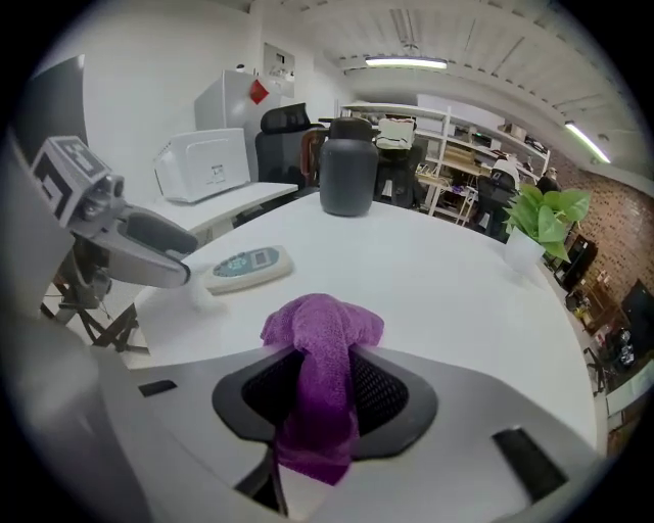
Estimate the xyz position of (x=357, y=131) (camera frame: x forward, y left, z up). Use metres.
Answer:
(0.247, -0.055, 0.263)

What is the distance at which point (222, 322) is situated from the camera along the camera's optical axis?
142mm

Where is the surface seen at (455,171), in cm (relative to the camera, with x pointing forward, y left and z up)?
(222.9, -245.1, 180.3)

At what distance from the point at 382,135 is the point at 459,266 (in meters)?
1.368

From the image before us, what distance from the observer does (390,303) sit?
169 mm

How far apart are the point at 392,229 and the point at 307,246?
0.196m

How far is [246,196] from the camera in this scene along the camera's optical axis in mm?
479

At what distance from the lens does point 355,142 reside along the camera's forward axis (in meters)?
0.255

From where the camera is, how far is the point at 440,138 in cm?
180.0

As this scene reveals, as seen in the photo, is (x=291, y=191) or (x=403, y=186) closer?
(x=291, y=191)

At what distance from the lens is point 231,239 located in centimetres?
27.8

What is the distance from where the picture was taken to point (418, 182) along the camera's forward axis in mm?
1337

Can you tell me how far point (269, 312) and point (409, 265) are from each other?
0.209 meters

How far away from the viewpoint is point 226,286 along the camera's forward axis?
0.536 ft

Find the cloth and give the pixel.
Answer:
(321, 332)

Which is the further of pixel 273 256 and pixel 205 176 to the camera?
pixel 205 176

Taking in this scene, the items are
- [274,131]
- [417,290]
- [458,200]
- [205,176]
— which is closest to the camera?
[417,290]

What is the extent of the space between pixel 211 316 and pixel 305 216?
0.952 feet
